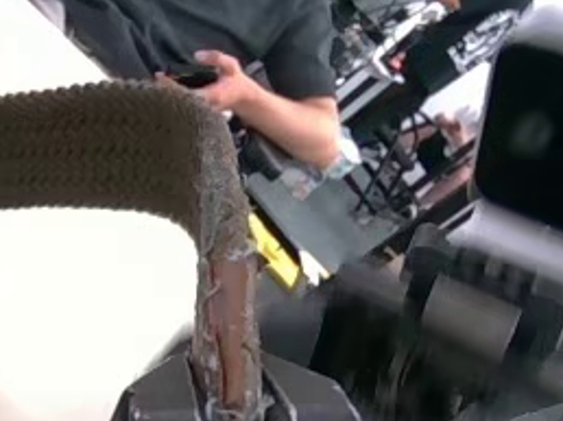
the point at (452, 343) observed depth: 17 cm.
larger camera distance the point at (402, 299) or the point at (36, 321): The point at (36, 321).
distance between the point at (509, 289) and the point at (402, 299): 2 cm.
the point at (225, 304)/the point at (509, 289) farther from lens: The point at (509, 289).
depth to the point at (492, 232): 18 cm.
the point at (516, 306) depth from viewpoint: 17 cm.
